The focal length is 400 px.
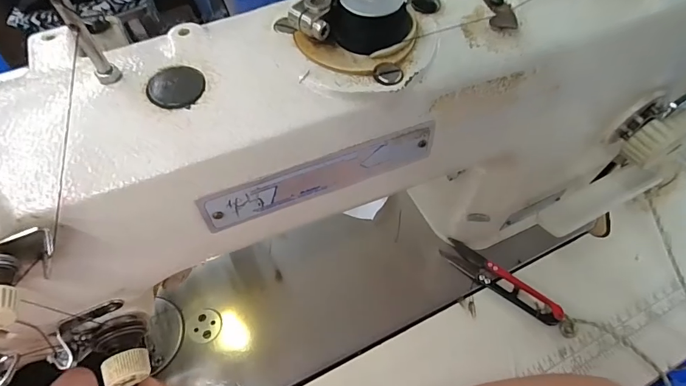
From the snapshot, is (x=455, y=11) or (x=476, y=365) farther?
(x=476, y=365)

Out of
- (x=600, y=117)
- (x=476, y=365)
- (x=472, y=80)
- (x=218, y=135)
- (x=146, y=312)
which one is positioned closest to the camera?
(x=218, y=135)

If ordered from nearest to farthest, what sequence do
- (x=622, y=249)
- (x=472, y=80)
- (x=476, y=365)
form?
(x=472, y=80) → (x=476, y=365) → (x=622, y=249)

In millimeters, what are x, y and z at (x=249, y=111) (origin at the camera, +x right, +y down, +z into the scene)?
(-36, -31, 152)

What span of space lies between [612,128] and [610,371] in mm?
188

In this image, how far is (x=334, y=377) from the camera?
0.30 metres

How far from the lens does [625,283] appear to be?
1.123 ft

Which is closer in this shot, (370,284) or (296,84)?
(296,84)

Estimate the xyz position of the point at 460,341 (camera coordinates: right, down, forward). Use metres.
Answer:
(0.092, 0.117, 0.313)

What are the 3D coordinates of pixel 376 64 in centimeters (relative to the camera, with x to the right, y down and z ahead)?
(1.3, -5.2, 16.0)

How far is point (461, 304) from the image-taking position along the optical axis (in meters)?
0.33

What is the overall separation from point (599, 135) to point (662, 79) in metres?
0.05

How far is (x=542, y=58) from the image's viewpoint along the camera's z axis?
18.0 centimetres

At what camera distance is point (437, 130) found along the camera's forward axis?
0.597 ft

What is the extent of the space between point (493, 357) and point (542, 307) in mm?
59

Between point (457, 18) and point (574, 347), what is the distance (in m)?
0.28

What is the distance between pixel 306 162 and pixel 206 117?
4.2 cm

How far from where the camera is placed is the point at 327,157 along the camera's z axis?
0.547 feet

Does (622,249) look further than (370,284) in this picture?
No

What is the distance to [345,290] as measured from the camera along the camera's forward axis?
459mm

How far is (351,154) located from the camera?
169 millimetres

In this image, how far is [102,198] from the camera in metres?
0.14

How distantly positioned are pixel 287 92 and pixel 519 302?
27.5 cm
